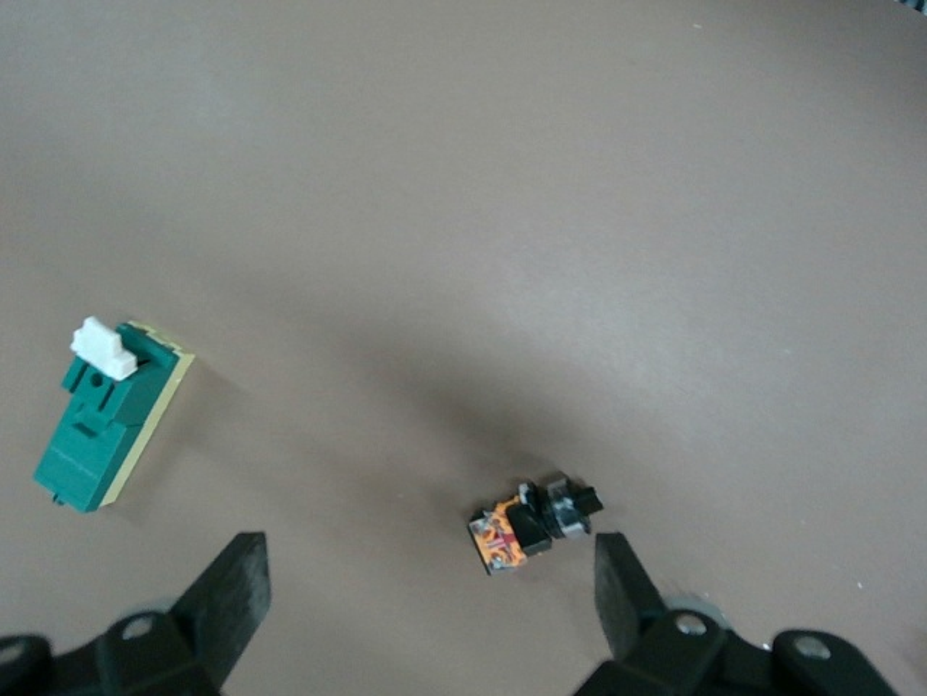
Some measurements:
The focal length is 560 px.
**Question:** Estimate the left/right move needed to align the gripper with the switch. Report lengths in cm. Round it.
**Answer:** 20 left

**Question:** Sideways adjustment for the small black-and-orange push button? Report lengths in cm. Round it.
**Answer:** 5 right

**Question:** Tell me the distance from the viewpoint to the switch. Report lengths in cm. Round it. Just the number.
**Answer:** 33

